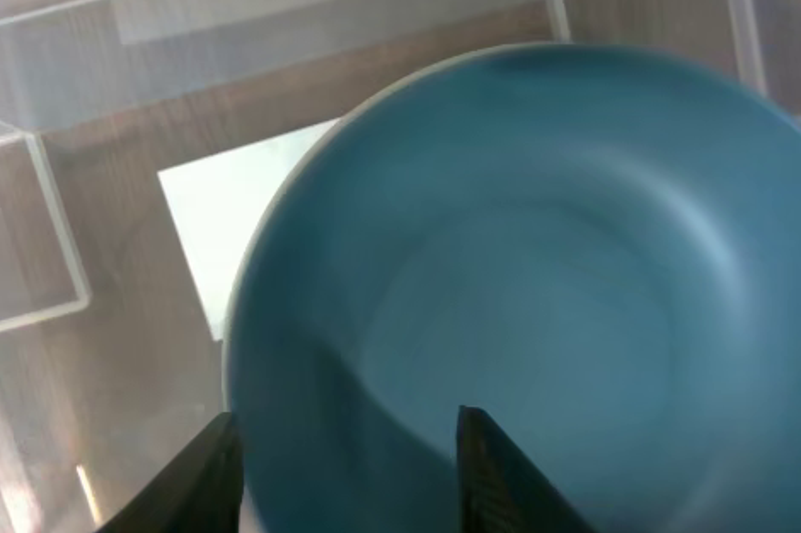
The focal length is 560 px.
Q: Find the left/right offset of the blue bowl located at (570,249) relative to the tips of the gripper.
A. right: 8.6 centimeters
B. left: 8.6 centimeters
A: A
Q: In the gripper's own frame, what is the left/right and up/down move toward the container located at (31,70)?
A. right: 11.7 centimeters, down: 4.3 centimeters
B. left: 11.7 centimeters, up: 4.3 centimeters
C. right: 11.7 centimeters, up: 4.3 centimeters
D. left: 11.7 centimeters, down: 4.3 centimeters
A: B
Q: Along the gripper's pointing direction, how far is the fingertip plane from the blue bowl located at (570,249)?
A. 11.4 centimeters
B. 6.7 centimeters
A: A
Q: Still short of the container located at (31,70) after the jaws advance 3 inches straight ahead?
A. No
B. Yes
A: B
